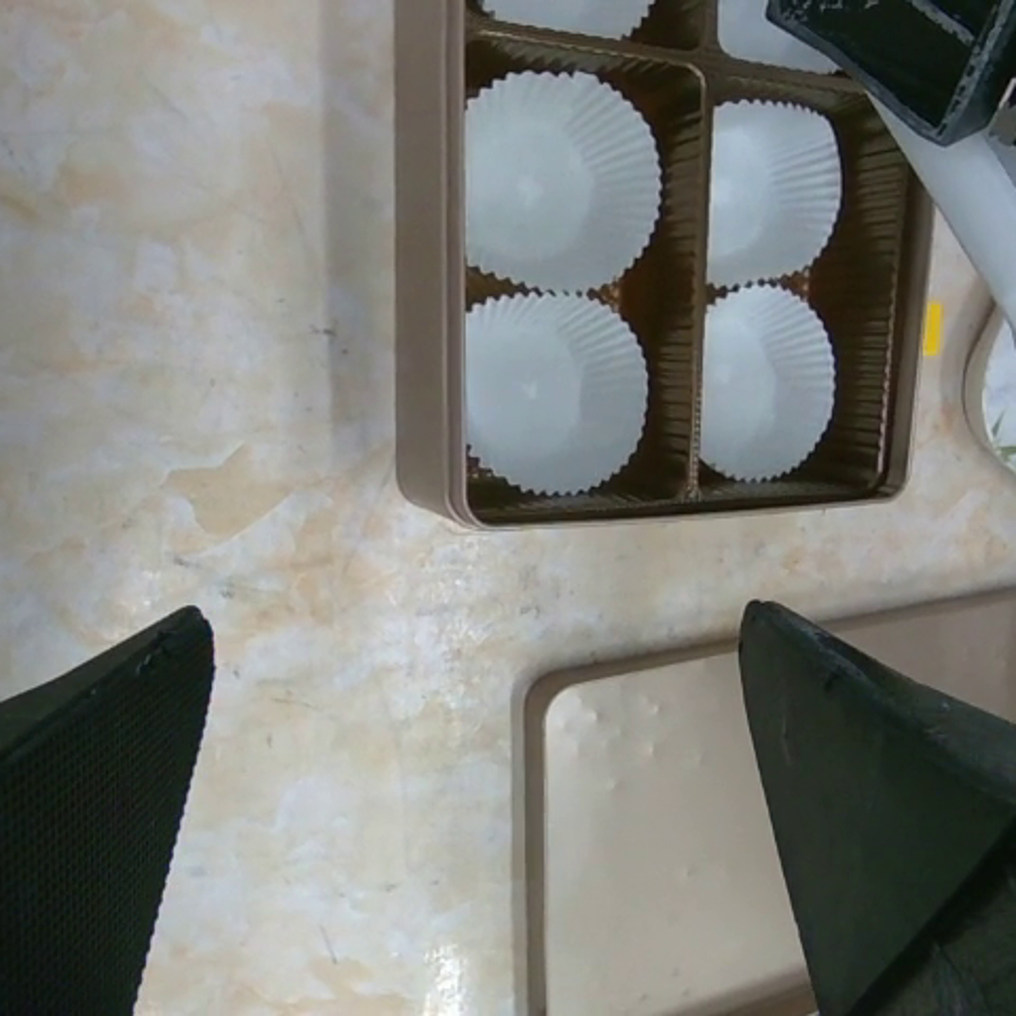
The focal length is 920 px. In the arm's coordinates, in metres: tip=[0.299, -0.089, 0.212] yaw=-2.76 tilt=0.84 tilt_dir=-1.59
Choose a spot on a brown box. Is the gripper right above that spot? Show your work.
Brown box: pixel (669, 68)
Going straight down, the gripper lands at: (259, 507)
Error right in the image ≈ 0.134 m
Error up in the image ≈ 0.152 m
Image right, in the arm's axes = (cos(yaw), sin(yaw)) = (cos(-2.76), sin(-2.76)) = (-0.928, -0.372)
Image up, in the arm's axes = (-sin(yaw), cos(yaw)) = (0.372, -0.928)
Move = error right · image right + error up · image up = 0.134 · (-0.928, -0.372) + 0.152 · (0.372, -0.928) = (-0.068, -0.191) m
New position = tip + move = (0.299, -0.089) + (-0.068, -0.191) = (0.231, -0.280) m
Length of the move = √((-0.068)² + (-0.191)²) = 0.203 m
Lined up (within 0.02 m)? 0.203 ≥ 0.02, so no
